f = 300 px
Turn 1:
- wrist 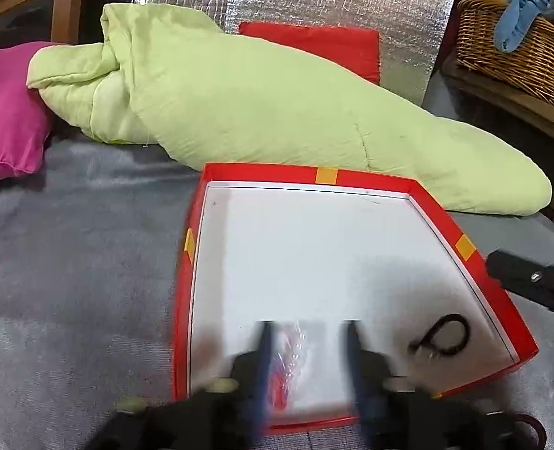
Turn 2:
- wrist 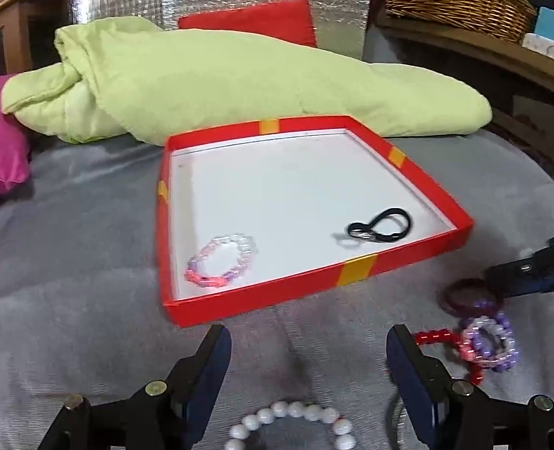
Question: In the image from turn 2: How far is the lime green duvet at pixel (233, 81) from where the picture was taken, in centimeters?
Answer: 36.2 cm

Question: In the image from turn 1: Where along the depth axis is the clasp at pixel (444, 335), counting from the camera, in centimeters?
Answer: 19.6 cm

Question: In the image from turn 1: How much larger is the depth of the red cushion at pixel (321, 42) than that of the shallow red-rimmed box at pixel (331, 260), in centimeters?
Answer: 47.6 cm

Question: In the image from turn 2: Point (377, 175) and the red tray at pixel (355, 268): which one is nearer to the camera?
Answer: The red tray at pixel (355, 268)

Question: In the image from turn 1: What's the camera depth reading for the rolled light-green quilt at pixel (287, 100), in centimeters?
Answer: 30.8 cm

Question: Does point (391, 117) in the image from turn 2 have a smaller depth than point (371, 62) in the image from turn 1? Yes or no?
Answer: Yes

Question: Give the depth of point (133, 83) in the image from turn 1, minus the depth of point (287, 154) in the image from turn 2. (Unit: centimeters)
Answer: -9.7 cm

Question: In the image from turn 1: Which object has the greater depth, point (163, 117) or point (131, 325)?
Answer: Point (163, 117)

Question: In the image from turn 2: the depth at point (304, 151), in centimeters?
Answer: 37.6 cm

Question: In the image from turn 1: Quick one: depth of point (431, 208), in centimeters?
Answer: 32.5 cm

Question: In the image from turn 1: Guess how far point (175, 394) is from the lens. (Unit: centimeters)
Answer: 12.9 cm

